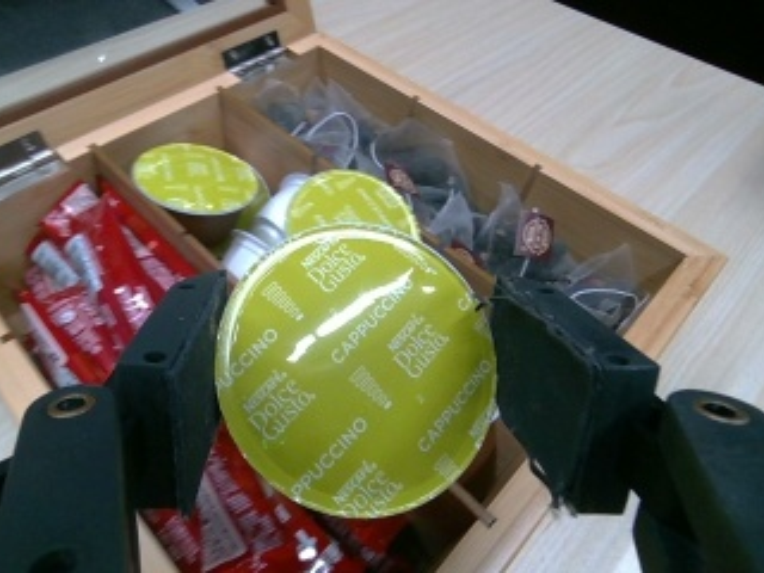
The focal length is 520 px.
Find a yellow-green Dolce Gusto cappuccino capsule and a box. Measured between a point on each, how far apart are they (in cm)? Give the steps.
Yellow-green Dolce Gusto cappuccino capsule: at (354, 349), depth ≈ 8.8 cm
Box: at (165, 101), depth ≈ 25.0 cm
Offset in the image plane ≈ 12.8 cm
Depth offset = 25.0 - 8.8 = 16.2 cm
Distance = √(offset in the image plane² + depth offset²) = √(12.8² + 16.2²) = 20.6 cm
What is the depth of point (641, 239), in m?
0.208
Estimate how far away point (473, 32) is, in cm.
46.0
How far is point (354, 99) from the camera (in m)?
0.283
